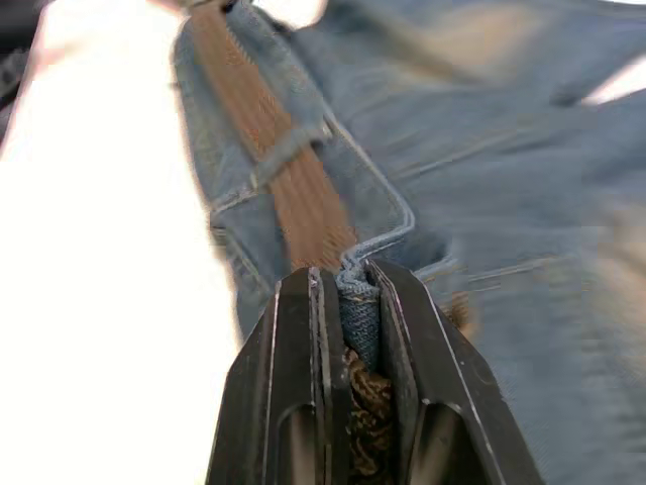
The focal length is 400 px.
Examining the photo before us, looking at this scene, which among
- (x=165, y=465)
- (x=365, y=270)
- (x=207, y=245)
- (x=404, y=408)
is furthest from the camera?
(x=207, y=245)

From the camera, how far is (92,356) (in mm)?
205

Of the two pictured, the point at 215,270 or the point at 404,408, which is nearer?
the point at 404,408

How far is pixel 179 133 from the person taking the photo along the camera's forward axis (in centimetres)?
28.7

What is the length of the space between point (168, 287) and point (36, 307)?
84 millimetres

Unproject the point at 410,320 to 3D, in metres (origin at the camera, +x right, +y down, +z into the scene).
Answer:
(0.015, 0.014, 0.068)

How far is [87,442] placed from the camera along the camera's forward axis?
0.587 feet

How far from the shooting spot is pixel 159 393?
186mm

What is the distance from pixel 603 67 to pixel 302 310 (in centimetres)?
33.2

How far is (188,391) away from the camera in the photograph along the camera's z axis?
18.5 centimetres

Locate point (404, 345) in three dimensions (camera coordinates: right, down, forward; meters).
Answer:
(0.013, 0.017, 0.065)

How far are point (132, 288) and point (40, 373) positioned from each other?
60 millimetres

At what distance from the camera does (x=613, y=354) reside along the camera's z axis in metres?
0.176

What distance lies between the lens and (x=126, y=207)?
0.870 feet

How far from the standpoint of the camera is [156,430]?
0.579ft

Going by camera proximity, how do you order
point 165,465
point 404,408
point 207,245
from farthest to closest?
point 207,245 → point 165,465 → point 404,408

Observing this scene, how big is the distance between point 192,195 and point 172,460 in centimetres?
14.9

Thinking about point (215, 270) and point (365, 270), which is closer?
point (365, 270)

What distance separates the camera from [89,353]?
0.678ft

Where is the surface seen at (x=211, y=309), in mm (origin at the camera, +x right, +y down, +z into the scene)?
(-58, 36, 206)

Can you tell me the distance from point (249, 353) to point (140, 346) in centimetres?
16.3

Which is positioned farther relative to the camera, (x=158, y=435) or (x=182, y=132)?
(x=182, y=132)

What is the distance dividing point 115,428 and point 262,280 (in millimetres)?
95
